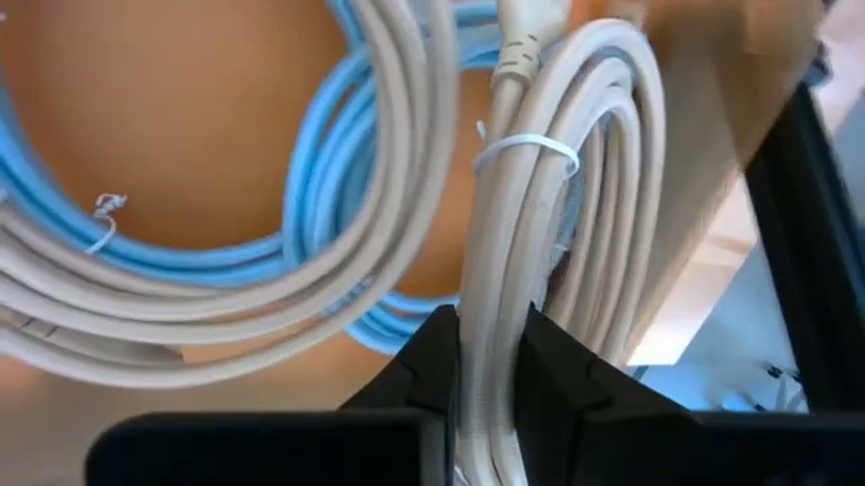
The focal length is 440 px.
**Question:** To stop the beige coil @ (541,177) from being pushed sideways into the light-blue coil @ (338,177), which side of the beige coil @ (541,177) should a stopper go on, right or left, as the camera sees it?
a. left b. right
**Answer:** a.

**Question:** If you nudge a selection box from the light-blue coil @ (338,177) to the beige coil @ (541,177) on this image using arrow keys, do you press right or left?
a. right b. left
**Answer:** a.

